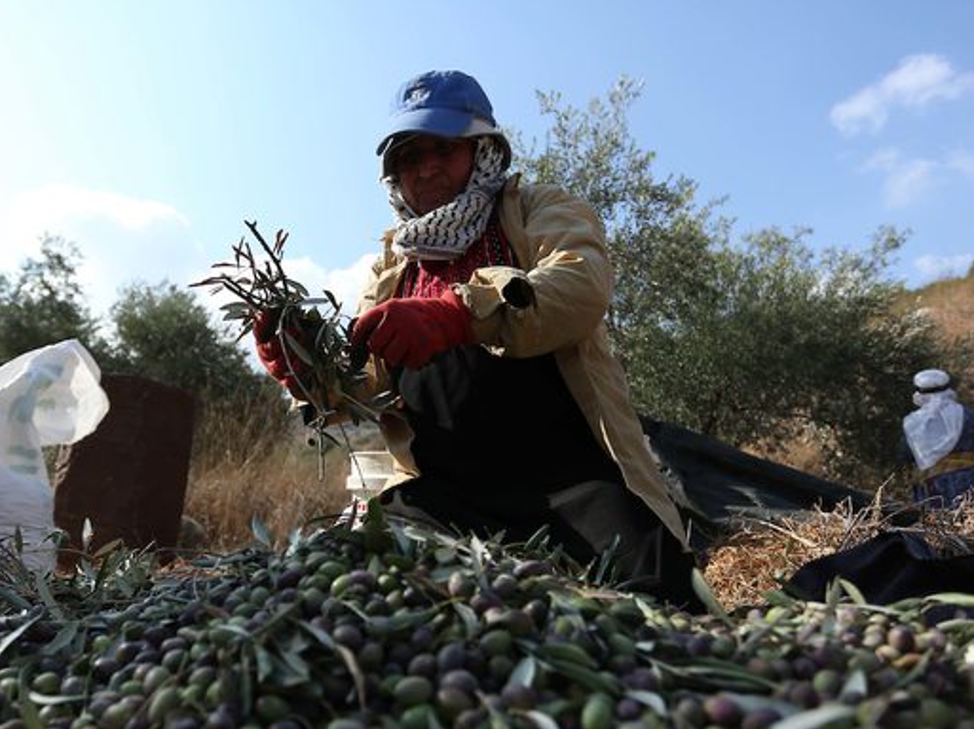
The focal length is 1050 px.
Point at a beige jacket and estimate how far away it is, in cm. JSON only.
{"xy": [545, 329], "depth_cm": 173.4}
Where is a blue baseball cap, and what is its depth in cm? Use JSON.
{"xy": [439, 109], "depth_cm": 190.4}
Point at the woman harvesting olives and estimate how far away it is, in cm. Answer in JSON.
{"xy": [502, 352], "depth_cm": 180.5}
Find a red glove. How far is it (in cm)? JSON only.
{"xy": [414, 329], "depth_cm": 162.9}
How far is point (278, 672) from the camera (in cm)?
99.5
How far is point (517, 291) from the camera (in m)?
1.715
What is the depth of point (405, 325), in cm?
162.6
